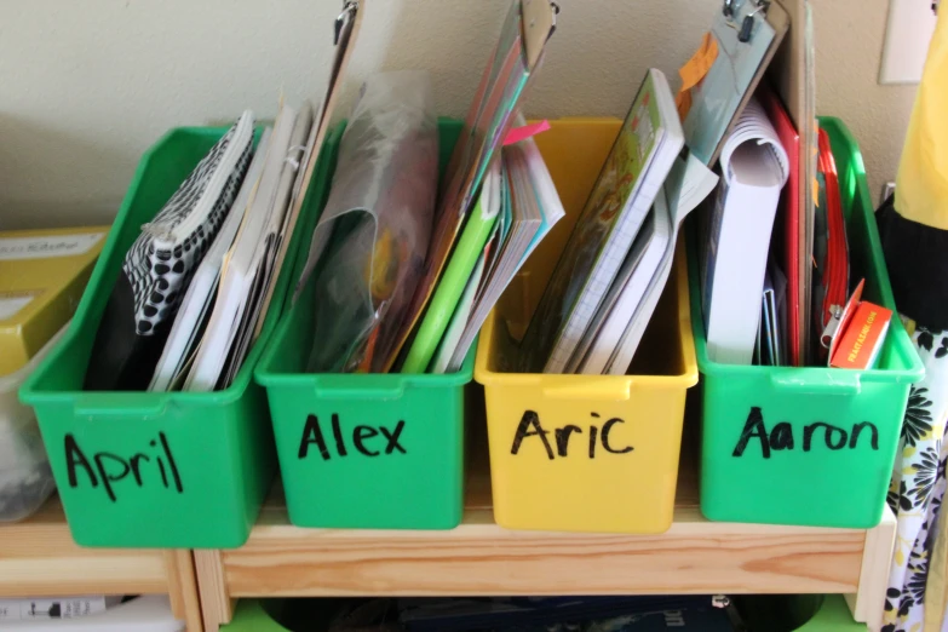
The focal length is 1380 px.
**Question:** Can you tell how far the book at pixel [605, 227] is from the camera? (in millimetres) Roughly is fine. Don't use digits.
**Answer:** One thousand eleven millimetres

**Question:** what is distance of the yellow plastic tray at pixel [584, 398] to the camera
(in millimetres) Roughly is fine. Don't use digits.
**Answer:** Nine hundred fifty-five millimetres

**Question:** Is the camera more than 2200 millimetres away from the red folder at pixel [788, 219]? Yes or no?
**Answer:** No

**Question:** Range to the green plastic bin at pixel [155, 432]? (in millimetres) Roughly is fine. Don't use digits.
**Answer:** Nine hundred seventy millimetres

